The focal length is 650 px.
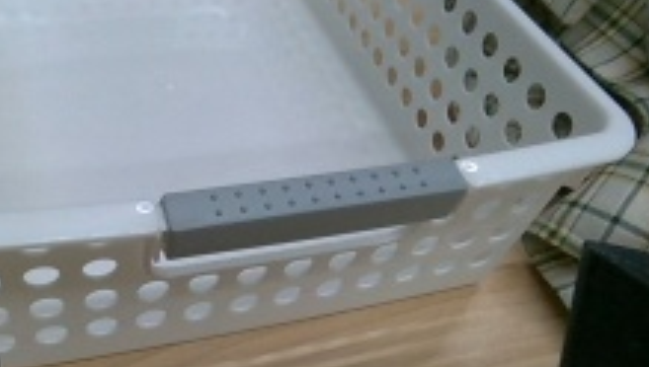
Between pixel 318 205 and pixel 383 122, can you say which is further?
pixel 383 122

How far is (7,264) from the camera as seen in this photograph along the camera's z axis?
0.144 m

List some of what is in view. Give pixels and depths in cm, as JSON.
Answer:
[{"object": "grey handle strip", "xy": [312, 202], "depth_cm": 15.4}]

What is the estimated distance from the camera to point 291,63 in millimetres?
337

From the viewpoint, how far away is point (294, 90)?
1.059 ft

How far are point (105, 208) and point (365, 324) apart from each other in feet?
0.412

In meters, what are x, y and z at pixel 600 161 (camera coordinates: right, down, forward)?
(0.075, -0.006, 0.194)

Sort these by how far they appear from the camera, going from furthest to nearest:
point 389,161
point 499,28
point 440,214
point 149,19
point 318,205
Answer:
1. point 149,19
2. point 389,161
3. point 499,28
4. point 440,214
5. point 318,205

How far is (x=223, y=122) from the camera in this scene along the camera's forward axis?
0.294 m

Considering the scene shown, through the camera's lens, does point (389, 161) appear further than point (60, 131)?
Yes

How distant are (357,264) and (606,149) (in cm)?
7.7

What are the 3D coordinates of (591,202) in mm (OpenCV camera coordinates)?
(96, 8, 256)

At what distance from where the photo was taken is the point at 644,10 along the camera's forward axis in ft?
1.016

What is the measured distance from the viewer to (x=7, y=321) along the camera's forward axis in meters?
0.163

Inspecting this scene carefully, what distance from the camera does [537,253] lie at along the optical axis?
26.9 cm

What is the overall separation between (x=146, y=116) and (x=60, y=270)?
142 millimetres

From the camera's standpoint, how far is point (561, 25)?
32.4 cm

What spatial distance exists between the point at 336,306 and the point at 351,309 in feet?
0.038
